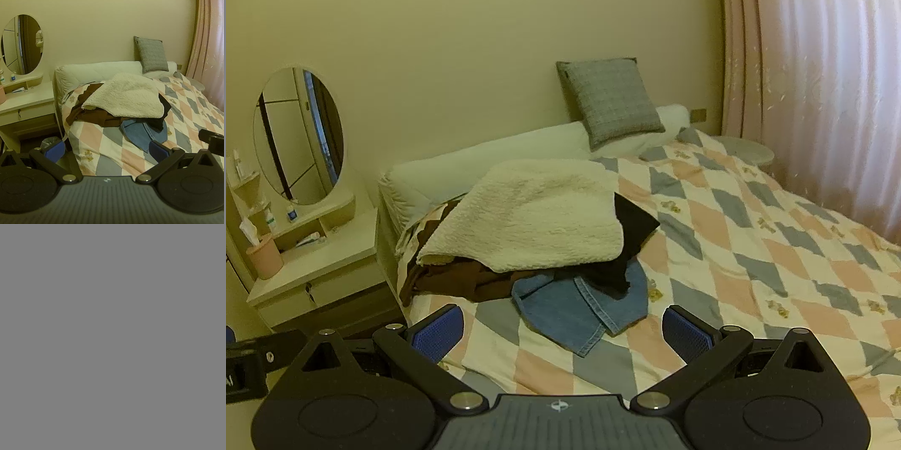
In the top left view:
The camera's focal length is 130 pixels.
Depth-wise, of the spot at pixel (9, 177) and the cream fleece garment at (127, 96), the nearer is the spot at pixel (9, 177).
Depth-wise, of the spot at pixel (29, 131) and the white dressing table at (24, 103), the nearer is the white dressing table at (24, 103).
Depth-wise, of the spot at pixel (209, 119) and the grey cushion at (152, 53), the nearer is the spot at pixel (209, 119).
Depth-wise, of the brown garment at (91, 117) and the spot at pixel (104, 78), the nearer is the brown garment at (91, 117).
